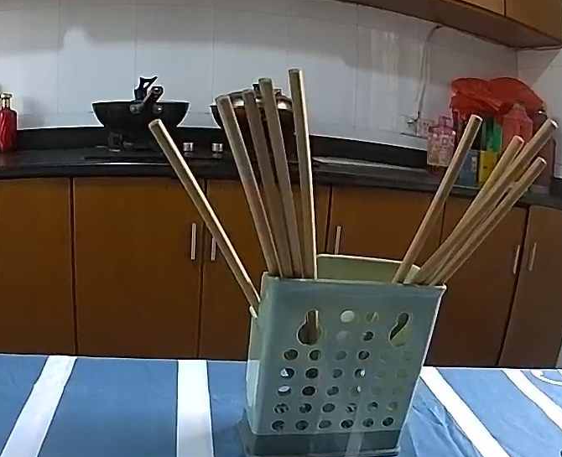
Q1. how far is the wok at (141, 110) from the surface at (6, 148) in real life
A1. roughly 63.1 centimetres

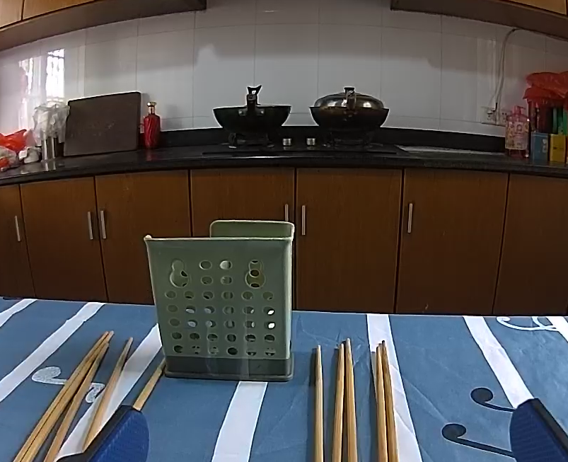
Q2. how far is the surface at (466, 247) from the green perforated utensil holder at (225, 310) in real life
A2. roughly 137.8 centimetres

